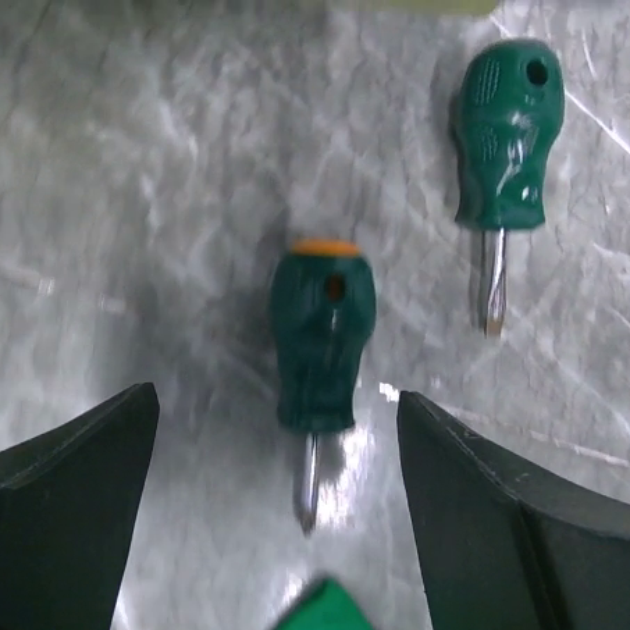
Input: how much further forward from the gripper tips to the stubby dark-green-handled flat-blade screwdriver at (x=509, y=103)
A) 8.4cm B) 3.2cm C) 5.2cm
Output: A
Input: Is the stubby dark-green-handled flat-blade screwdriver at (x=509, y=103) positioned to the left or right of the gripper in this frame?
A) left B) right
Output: B
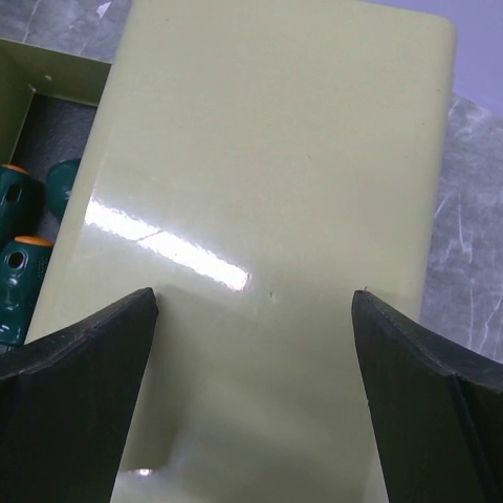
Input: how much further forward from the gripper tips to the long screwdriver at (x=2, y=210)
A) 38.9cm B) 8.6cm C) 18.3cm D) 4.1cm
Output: B
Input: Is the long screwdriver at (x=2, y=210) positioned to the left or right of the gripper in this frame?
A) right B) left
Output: B
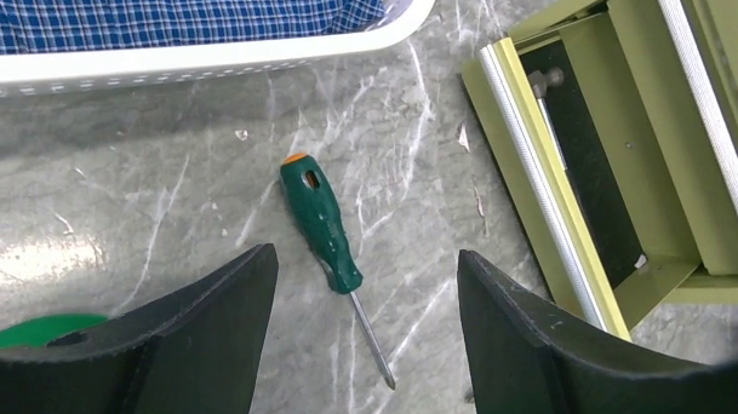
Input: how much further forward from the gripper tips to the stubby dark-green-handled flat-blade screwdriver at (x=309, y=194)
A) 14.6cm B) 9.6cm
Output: B
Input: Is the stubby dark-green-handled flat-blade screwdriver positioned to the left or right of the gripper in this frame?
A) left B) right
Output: A
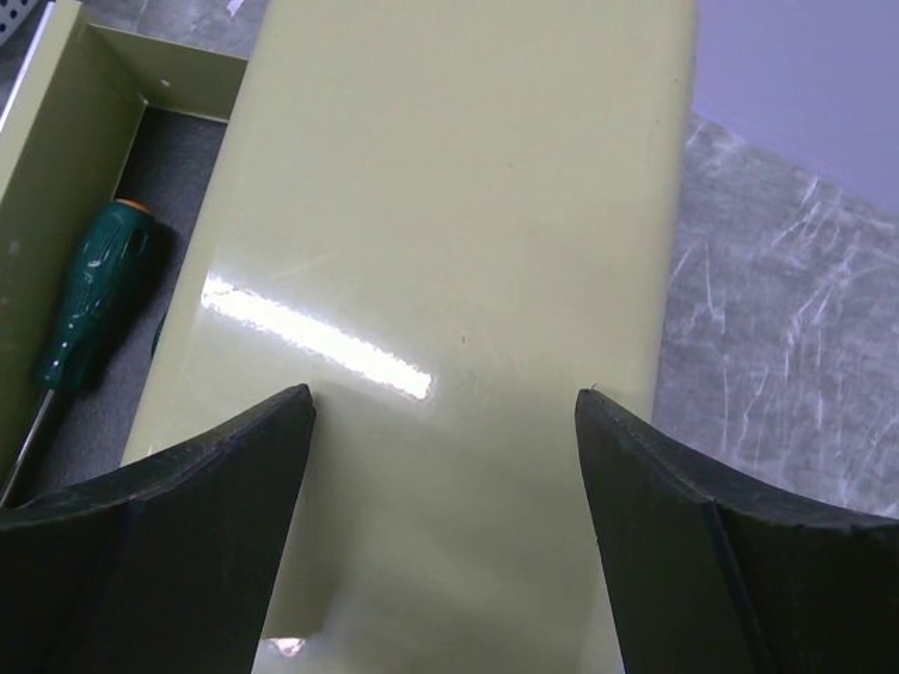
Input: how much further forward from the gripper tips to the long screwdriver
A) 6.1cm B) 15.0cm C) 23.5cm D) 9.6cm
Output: D
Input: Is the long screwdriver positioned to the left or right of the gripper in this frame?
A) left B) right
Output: A
